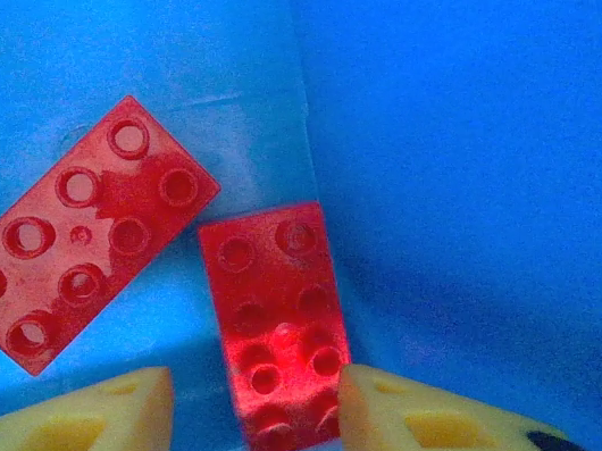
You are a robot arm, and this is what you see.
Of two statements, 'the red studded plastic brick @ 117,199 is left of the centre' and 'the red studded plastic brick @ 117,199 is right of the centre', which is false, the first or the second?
the second

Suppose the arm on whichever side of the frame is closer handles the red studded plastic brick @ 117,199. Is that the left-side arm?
yes

